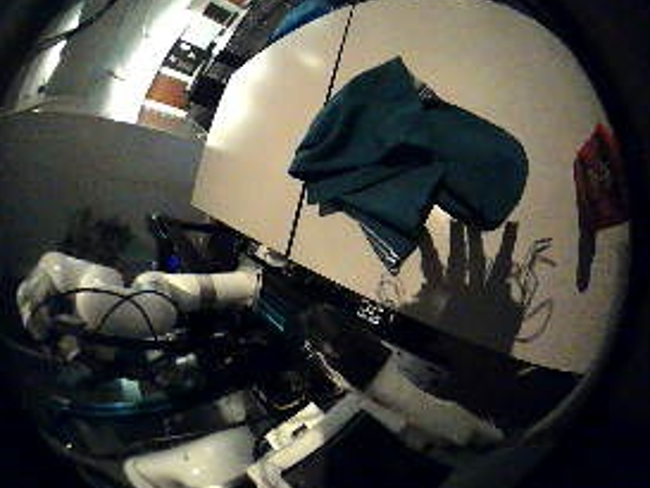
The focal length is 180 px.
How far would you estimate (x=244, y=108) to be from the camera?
1.797 ft

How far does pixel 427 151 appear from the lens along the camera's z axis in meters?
0.18

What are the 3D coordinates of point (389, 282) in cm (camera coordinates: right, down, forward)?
(9.4, 5.6, 25.8)

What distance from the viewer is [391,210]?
0.20 meters

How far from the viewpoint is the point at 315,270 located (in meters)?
0.33

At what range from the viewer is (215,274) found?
44.0 cm

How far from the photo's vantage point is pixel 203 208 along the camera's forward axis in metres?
0.69

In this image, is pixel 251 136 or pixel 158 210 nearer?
pixel 251 136

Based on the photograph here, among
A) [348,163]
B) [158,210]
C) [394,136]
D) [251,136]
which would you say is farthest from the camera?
[158,210]

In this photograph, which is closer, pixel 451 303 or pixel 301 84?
pixel 451 303

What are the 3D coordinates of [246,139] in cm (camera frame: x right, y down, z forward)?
(-25.3, -34.7, 50.3)

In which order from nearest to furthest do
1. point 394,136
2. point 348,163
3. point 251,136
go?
point 394,136
point 348,163
point 251,136

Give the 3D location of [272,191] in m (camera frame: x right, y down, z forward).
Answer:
(-0.122, -0.124, 0.403)

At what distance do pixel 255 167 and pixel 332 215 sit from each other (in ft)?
0.96

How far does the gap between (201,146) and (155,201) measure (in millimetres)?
768

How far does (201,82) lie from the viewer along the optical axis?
1363 mm

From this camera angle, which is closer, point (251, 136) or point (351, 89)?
point (351, 89)

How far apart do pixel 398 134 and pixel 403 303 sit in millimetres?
221

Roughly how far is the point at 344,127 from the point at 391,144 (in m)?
0.08

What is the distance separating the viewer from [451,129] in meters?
0.18

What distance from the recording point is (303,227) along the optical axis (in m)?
0.35

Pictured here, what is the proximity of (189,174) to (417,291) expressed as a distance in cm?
216.3

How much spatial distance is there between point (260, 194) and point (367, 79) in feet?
1.13
